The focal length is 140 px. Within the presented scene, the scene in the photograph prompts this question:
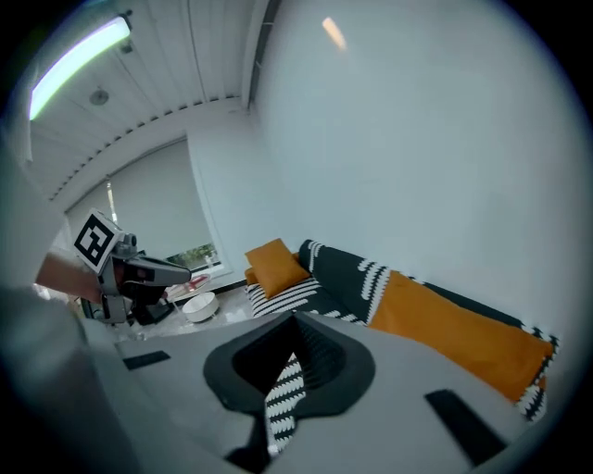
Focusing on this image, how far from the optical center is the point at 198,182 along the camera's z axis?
1.644m

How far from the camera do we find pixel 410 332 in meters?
0.270

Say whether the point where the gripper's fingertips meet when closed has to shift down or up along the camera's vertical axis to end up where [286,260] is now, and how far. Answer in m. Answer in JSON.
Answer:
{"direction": "down", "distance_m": 0.117}

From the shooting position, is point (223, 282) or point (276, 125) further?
point (223, 282)

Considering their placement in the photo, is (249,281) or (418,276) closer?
(418,276)

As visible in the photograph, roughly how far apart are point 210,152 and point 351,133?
1.987 m

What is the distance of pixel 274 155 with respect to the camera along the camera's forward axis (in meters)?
1.480

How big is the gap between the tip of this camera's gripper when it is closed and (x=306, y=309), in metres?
0.786

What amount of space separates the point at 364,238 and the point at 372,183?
0.838 ft

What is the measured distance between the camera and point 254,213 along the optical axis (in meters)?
1.955

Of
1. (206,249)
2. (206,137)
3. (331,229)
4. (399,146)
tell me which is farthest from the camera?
(206,249)

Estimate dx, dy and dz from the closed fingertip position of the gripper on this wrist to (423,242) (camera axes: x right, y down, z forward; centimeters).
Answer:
(42.4, -4.8, 25.9)

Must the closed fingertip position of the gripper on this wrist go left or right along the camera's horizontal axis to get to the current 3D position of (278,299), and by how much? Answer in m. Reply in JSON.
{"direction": "left", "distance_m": 0.122}

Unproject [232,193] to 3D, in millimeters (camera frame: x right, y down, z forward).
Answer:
(-908, -672, 1811)

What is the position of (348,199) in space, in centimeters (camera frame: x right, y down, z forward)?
(26.2, -20.7, 66.3)

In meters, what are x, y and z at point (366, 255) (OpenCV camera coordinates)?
(0.346, 0.071, 0.649)

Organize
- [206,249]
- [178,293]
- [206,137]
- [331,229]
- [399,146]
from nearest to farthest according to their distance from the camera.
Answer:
[399,146], [331,229], [178,293], [206,137], [206,249]

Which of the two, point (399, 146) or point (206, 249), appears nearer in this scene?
point (399, 146)

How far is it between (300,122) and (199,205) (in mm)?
1772

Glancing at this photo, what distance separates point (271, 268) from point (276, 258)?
0.112 metres

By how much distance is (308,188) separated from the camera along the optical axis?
101.8 cm

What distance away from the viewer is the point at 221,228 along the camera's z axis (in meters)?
1.858

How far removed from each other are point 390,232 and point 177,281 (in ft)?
2.134

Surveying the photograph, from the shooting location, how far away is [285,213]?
65.38 inches

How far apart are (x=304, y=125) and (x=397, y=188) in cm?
77.5

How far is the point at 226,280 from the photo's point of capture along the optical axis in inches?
79.20

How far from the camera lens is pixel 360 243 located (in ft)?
2.190
